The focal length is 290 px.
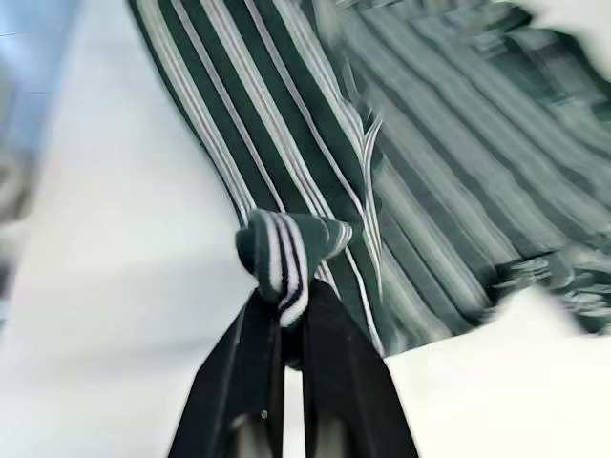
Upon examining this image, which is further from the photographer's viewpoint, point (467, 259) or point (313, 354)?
point (467, 259)

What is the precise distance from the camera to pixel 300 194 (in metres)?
0.193

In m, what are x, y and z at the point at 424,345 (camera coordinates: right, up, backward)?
(0.080, -0.062, -0.190)

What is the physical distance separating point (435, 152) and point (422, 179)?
24 millimetres

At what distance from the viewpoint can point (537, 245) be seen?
21.0 cm

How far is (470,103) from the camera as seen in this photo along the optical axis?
250mm

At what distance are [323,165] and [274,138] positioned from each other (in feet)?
0.129

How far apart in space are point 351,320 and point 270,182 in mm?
144

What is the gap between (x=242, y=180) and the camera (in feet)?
0.649

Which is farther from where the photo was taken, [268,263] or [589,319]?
[589,319]

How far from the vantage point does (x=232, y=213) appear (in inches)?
7.72

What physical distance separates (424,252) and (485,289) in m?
0.045

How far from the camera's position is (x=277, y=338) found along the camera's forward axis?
2.58 inches

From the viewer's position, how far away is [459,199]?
21.9 cm

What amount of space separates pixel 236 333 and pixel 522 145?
0.289 metres

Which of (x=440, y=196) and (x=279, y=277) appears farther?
(x=440, y=196)

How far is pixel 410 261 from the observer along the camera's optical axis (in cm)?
20.6

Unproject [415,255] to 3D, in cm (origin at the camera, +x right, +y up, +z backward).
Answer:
(8.1, -0.3, -20.8)

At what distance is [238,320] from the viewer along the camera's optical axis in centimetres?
6.8

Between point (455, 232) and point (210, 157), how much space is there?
0.184 metres

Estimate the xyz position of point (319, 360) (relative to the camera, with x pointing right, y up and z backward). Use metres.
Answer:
(0.004, -0.023, -0.061)
